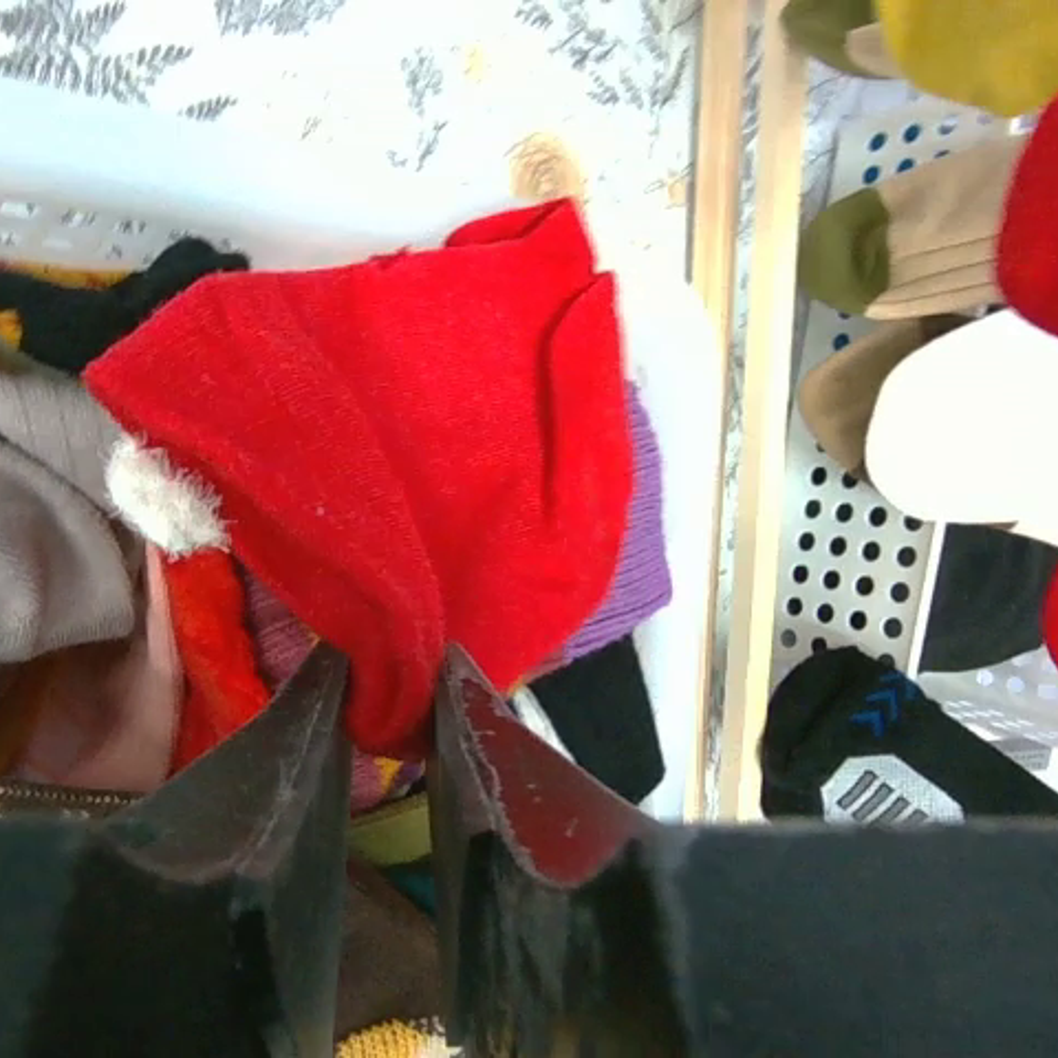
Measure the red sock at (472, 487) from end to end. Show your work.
True size ≈ 7.6 cm
Opposite edges: (311, 271), (576, 625)
Size in the image = √((576 − 311)² + (625 − 271)²) = 442 px
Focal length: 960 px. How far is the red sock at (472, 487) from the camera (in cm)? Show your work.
Distance from the camera = focal length × true size / size in the image = 960 × 7.6 / 442 = 16.5 cm
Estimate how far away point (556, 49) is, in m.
0.34
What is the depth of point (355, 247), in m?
0.20
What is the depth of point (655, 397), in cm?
25.1
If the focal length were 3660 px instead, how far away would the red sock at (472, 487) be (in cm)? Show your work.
Distance from the camera = focal length × true size / size in the image = 3660 × 7.6 / 442 = 62.9 cm
